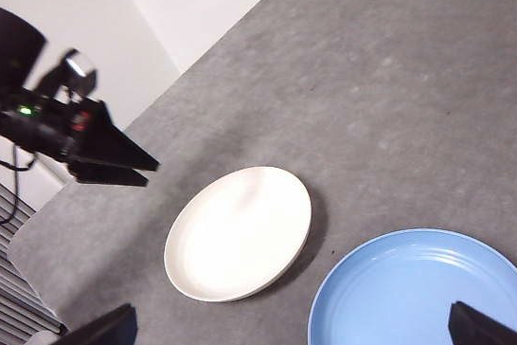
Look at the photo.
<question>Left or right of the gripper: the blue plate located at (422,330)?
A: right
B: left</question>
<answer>A</answer>
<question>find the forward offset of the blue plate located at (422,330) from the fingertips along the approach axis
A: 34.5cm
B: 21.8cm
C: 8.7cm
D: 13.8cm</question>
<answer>B</answer>
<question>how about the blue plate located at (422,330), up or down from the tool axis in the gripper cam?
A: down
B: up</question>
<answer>A</answer>
